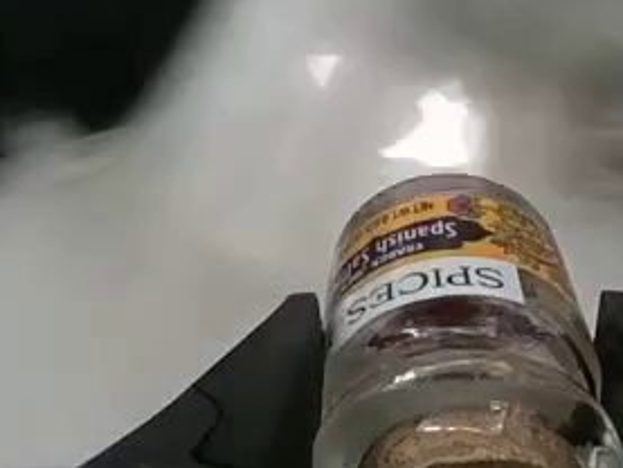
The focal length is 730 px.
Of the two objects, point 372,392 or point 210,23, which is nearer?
point 372,392

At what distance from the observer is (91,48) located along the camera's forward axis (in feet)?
0.926

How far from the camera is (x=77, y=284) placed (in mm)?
315

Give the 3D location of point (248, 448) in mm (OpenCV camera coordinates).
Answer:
(-6, 20, 68)

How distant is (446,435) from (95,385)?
0.849 feet

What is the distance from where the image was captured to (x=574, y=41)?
32.7 cm

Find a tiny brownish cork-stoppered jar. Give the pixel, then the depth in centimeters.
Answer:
(444, 316), 8.8 centimeters

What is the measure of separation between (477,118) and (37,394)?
221 mm

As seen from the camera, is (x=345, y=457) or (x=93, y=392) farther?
(x=93, y=392)

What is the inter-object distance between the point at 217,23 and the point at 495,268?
260mm

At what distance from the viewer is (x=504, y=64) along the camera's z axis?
327mm

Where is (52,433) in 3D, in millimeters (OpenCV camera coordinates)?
(-104, 81, 310)

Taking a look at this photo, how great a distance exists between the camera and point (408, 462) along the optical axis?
0.077m

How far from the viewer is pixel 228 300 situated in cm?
31.5

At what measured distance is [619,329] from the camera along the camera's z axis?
89 mm

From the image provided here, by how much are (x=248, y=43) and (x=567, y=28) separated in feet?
0.485

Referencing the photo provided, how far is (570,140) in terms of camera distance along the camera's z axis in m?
0.324
